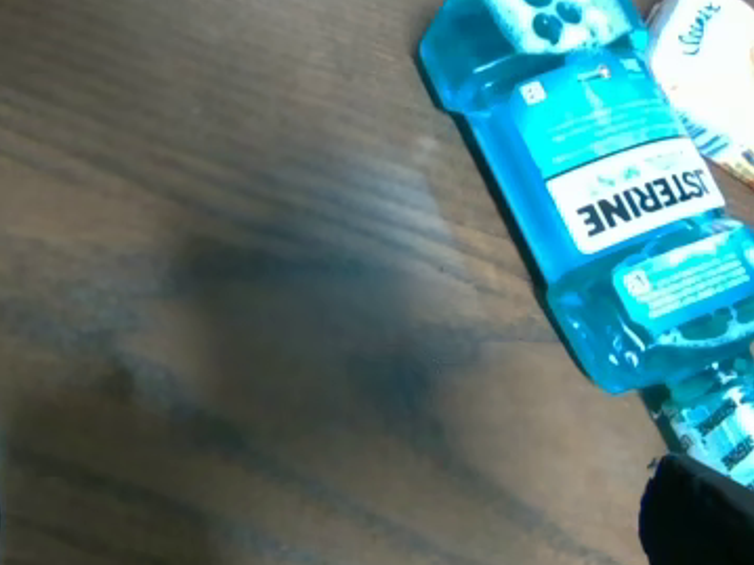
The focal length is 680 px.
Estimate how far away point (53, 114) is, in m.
0.206
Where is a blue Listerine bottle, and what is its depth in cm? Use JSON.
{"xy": [666, 288], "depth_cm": 18.9}
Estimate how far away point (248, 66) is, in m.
0.227
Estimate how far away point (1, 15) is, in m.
0.214
